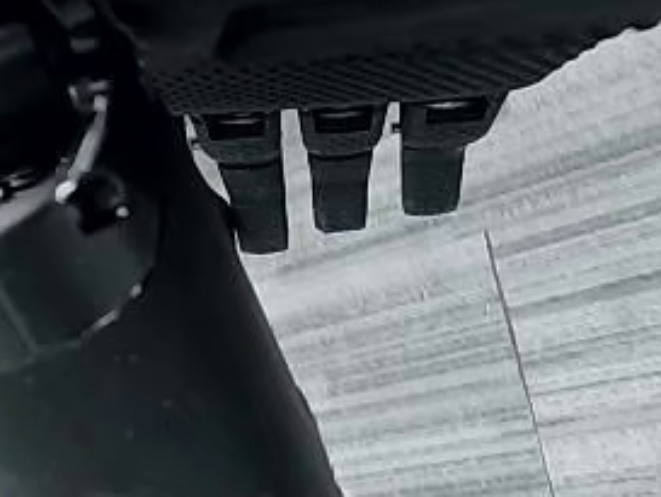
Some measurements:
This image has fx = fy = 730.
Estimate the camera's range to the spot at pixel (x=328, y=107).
91 millimeters

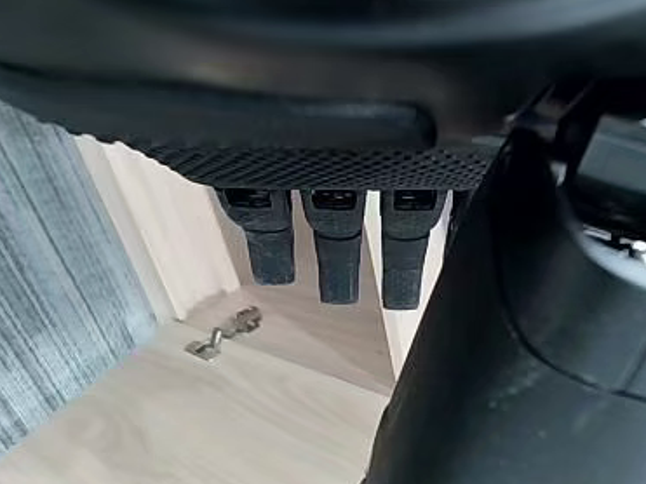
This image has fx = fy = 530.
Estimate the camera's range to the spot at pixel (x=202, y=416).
516 millimeters

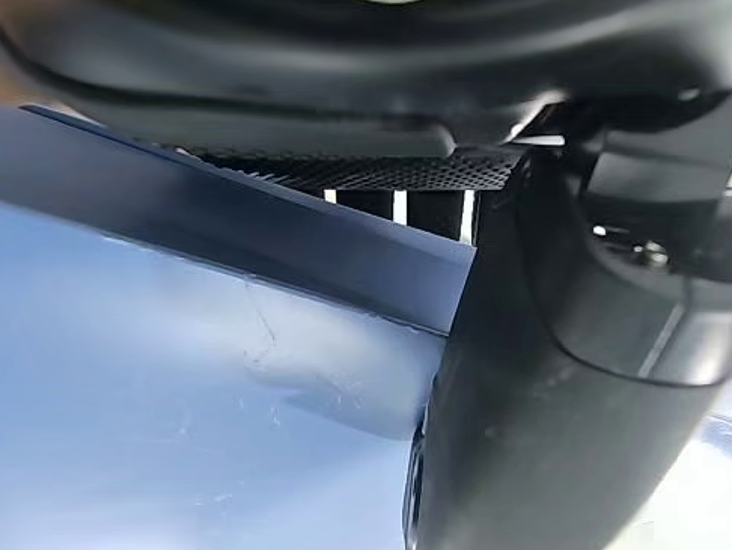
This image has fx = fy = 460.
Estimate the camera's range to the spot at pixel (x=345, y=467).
123 millimeters

